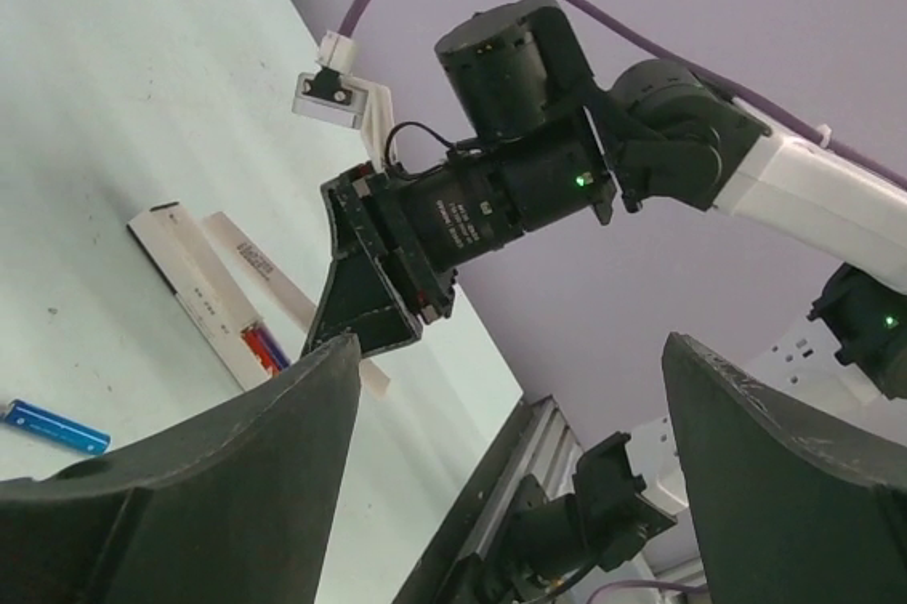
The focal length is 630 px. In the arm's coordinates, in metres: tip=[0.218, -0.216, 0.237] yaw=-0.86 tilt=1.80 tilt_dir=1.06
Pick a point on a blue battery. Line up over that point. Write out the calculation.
Blue battery: pixel (23, 417)
Going straight down, the gripper lands: below the picture
Offset right in the picture: about -0.040 m
Offset up in the picture: about 0.082 m
Picture right, in the arm's axes = (cos(yaw), sin(yaw)) = (cos(-0.86), sin(-0.86)) = (0.652, -0.758)
Picture up, in the arm's axes = (-sin(yaw), cos(yaw)) = (0.758, 0.652)
Move = offset right * picture right + offset up * picture up = -0.040 * (0.652, -0.758) + 0.082 * (0.758, 0.652) = (0.036, 0.084) m
Goal = tip + move = (0.218, -0.216) + (0.036, 0.084) = (0.254, -0.132) m
Distance to move = sqrt(0.036^2 + 0.084^2) = 0.091 m
Lined up before moving (within 0.02 m)? 0.091 >= 0.02, so no
